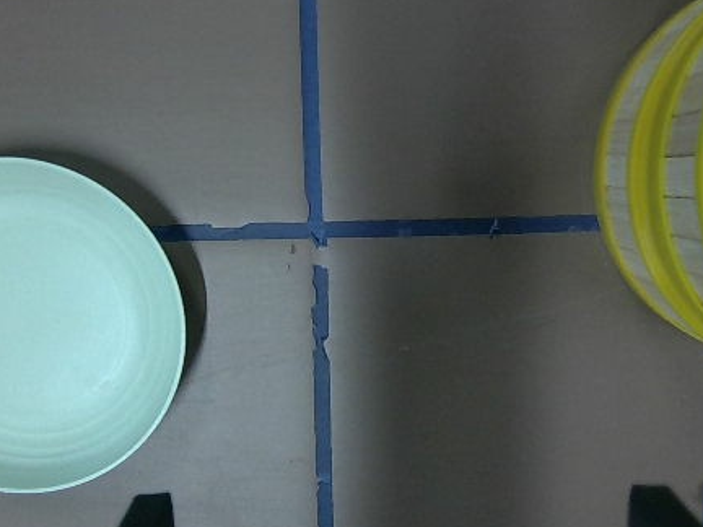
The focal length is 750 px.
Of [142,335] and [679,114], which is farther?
[142,335]

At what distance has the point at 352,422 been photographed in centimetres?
47.4

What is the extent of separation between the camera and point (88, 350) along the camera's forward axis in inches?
18.21

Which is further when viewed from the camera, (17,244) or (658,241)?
(17,244)

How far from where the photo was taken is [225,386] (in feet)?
1.543

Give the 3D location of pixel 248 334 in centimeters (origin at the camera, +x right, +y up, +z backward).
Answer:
(-6.4, -4.4, -46.5)

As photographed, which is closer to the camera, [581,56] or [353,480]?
[581,56]

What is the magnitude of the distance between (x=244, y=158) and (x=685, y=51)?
244mm

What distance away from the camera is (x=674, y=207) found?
1.148 ft

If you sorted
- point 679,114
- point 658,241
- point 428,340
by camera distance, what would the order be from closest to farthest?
point 679,114 → point 658,241 → point 428,340

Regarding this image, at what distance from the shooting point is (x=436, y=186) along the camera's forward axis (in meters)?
0.451

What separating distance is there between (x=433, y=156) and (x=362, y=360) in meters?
0.132

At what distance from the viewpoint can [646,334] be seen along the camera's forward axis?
0.465 meters

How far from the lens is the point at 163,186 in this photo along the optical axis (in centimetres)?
45.1

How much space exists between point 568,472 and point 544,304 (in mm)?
109

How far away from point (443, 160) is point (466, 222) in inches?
1.56

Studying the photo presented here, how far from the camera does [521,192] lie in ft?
1.481

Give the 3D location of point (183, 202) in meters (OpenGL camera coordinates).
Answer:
(-0.102, 0.037, -0.453)

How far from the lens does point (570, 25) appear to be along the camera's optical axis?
43.6 centimetres

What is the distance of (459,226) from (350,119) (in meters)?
0.092

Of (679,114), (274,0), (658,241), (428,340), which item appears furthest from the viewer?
(428,340)

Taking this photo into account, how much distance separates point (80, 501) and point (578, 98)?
396mm

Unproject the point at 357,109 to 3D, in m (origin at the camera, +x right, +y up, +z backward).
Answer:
(0.003, 0.091, -0.444)
